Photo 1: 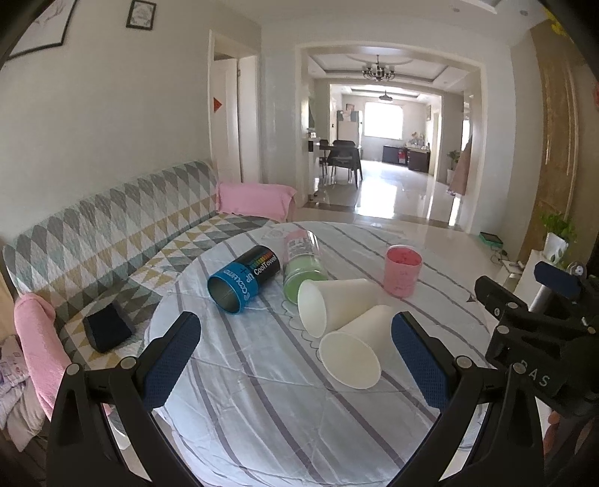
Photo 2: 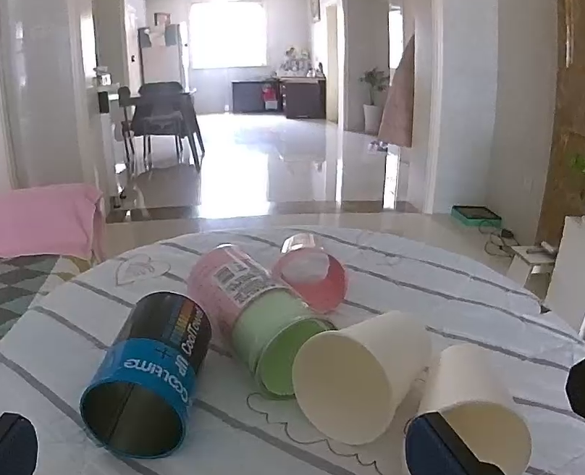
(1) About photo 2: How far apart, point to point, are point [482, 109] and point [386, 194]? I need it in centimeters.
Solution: 109.0
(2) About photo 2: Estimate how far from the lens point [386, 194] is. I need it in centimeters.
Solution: 355.5
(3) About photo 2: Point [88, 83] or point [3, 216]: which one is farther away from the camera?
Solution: point [88, 83]
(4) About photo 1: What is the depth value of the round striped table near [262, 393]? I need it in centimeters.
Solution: 20.9
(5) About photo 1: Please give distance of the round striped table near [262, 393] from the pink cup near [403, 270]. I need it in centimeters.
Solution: 25.5
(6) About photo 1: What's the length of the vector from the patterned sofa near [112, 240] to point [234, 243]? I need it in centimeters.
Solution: 91.5
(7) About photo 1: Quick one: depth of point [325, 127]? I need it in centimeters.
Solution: 471.6
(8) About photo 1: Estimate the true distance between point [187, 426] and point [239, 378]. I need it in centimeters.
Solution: 8.5
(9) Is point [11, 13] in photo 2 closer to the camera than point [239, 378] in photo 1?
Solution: No.
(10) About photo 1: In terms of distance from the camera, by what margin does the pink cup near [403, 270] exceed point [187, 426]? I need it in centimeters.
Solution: 15.4
